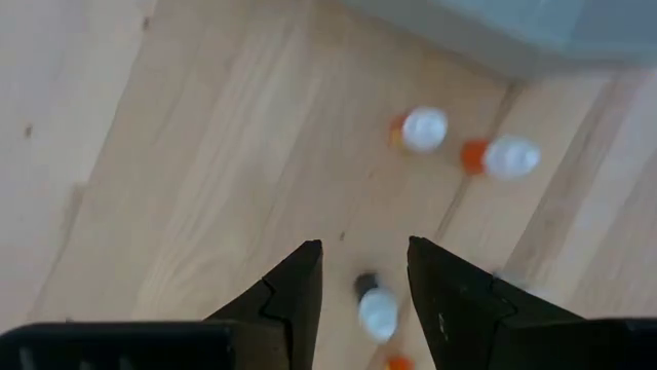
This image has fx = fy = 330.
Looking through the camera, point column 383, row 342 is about 0.19 meters away.
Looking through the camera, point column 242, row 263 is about 0.18 meters away.
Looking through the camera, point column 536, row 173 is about 0.19 meters away.
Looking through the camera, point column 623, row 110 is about 0.19 meters away.
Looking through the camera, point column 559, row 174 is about 0.19 meters away.
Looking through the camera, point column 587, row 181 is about 0.19 meters away.
